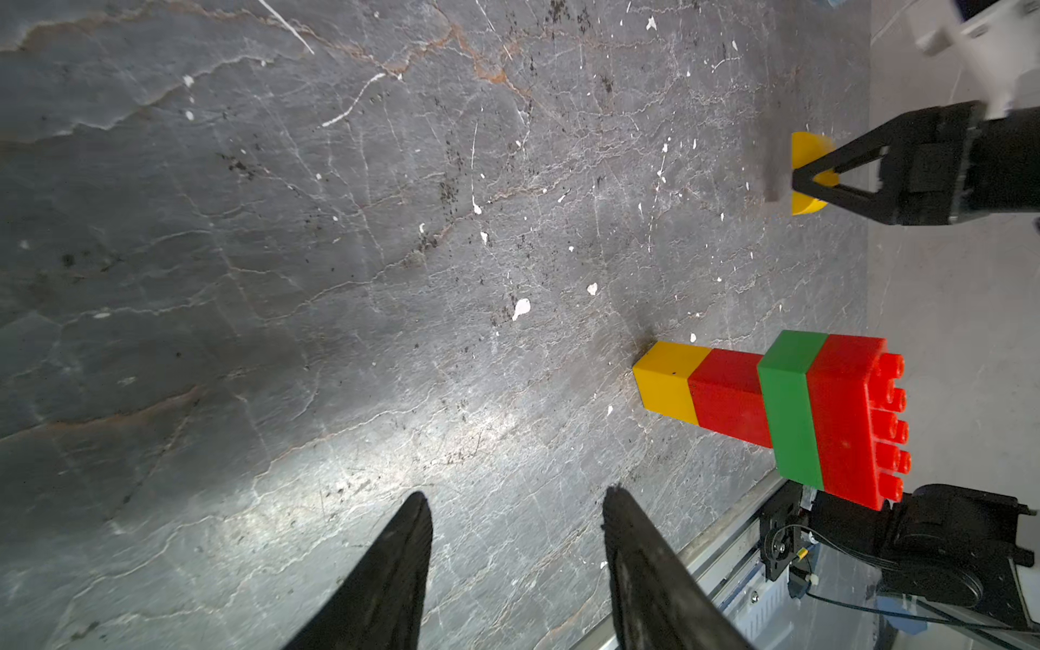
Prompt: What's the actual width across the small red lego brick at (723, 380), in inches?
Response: 1.4 in

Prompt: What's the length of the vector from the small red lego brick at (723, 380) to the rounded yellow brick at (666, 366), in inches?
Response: 1.4 in

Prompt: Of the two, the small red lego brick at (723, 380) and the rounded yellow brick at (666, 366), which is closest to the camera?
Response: The small red lego brick

